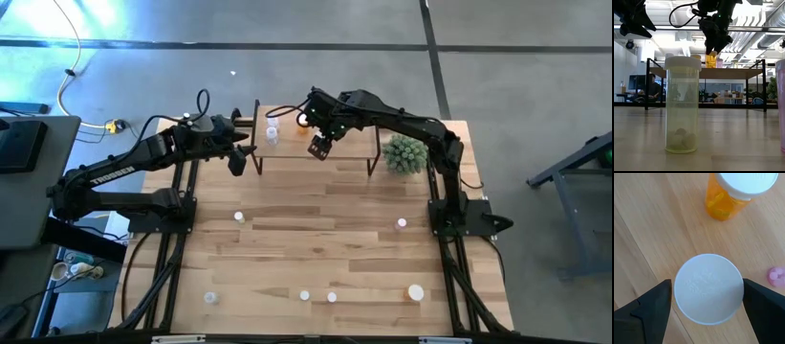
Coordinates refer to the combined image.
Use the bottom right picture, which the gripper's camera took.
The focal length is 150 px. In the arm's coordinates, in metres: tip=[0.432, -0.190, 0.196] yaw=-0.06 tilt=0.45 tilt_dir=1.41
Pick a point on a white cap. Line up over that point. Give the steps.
White cap: pixel (709, 288)
Spot straight below the gripper: (709, 285)
Offset right in the image ≈ -0.004 m
Offset up in the image ≈ 0.002 m
Image right, in the arm's axes = (cos(yaw), sin(yaw)) = (cos(-0.06), sin(-0.06)) = (0.998, -0.060)
Image up, in the arm's axes = (-sin(yaw), cos(yaw)) = (0.060, 0.998)
Move = offset right × image right + offset up × image up = -0.004 × (0.998, -0.060) + 0.002 × (0.060, 0.998) = (-0.004, 0.002) m
New position = tip + move = (0.432, -0.190) + (-0.004, 0.002) = (0.428, -0.188) m
Distance to move = √((-0.004)² + 0.002²) = 0.004 m
Already lined up (within 0.02 m)? 0.004 < 0.02, so yes
